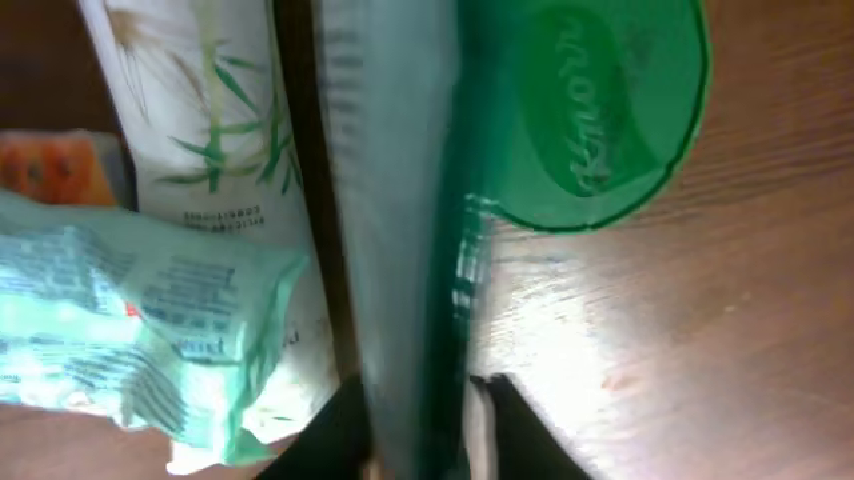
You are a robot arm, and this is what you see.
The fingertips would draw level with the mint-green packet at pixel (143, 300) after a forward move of 2.3 cm.
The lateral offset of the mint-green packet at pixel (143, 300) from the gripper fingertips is 7.3 cm left.
